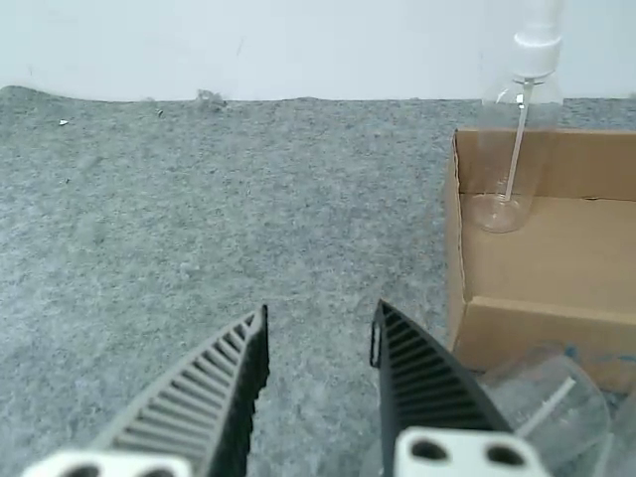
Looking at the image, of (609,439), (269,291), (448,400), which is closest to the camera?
(448,400)

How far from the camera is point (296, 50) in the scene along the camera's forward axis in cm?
39.7

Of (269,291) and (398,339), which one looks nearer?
(398,339)

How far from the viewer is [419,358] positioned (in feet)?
0.34

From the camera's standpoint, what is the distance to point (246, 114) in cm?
35.0

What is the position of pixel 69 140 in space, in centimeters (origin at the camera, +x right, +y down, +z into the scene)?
(-19.5, -8.0, 35.2)

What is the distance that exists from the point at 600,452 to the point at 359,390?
0.10m

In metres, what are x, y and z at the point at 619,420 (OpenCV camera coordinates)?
(0.126, 0.074, 0.186)

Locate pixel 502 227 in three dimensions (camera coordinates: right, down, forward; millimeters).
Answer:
(105, -9, 255)

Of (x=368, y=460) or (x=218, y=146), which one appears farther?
(x=218, y=146)

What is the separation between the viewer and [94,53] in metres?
0.41

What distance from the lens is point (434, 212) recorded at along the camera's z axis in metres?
0.27

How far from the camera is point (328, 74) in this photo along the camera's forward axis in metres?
0.39

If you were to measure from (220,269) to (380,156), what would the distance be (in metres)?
0.13

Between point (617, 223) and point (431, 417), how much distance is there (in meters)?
0.22

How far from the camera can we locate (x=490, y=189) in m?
0.27

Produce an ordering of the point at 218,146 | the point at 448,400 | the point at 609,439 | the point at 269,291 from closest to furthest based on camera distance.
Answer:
the point at 448,400 → the point at 609,439 → the point at 269,291 → the point at 218,146

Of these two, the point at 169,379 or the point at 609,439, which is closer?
the point at 169,379

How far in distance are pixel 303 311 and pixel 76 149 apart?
0.23 metres

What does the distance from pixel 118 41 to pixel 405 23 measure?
0.25 m

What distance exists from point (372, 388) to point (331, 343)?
0.096ft

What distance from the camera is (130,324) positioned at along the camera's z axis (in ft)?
0.78

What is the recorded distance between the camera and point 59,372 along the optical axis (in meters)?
0.23
